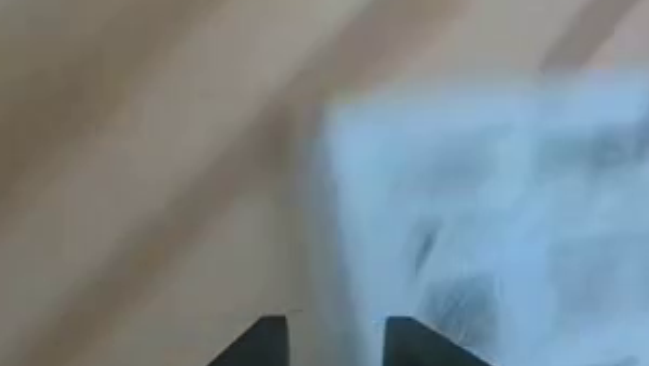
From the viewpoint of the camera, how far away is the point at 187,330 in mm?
118

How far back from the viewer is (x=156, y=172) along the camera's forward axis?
120 millimetres

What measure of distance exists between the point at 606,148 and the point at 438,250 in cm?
4.5

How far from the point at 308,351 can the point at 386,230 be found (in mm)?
26

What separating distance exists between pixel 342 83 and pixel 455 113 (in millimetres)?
22

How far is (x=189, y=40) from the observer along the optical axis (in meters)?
0.125

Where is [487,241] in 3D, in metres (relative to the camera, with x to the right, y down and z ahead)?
(0.030, 0.011, 0.135)

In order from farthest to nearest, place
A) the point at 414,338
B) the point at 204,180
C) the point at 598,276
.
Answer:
the point at 598,276 > the point at 204,180 > the point at 414,338

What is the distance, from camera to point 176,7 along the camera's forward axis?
0.125 meters

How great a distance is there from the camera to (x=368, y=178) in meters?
0.131

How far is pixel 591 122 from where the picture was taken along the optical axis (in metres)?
0.148

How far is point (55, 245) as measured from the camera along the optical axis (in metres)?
0.112

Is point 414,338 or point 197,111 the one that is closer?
point 414,338

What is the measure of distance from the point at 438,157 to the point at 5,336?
8.2 centimetres

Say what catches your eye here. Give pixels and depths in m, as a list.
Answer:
- flat white packet [552,295]: 0.138 m

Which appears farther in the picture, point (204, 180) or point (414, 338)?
point (204, 180)

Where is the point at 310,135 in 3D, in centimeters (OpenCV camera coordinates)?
(-0.3, -0.9, 13.2)

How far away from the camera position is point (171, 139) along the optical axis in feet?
0.398
